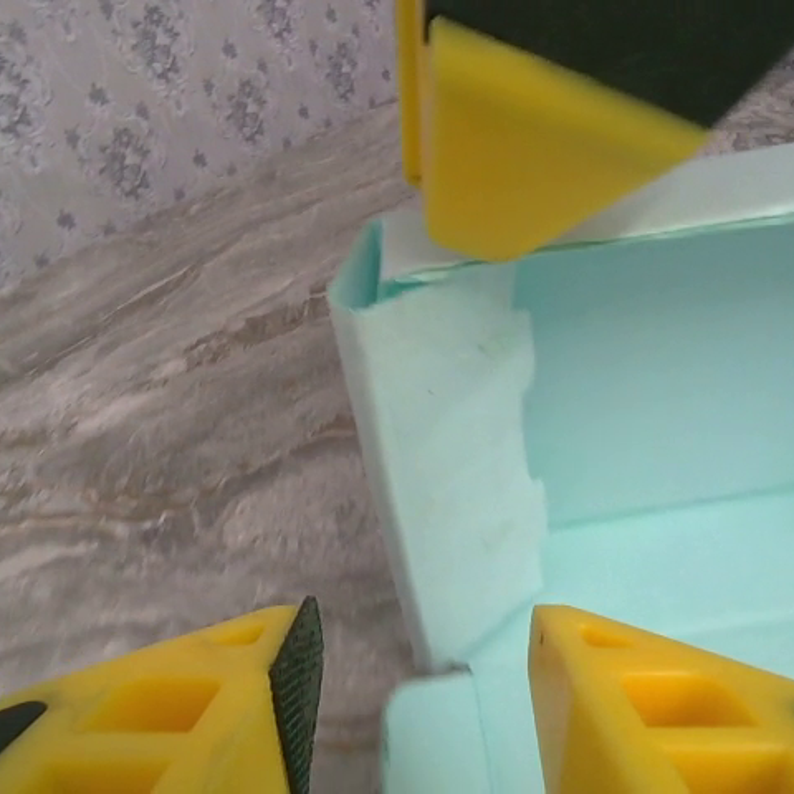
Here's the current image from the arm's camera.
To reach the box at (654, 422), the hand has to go right.
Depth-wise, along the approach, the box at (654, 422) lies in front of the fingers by 3 inches.
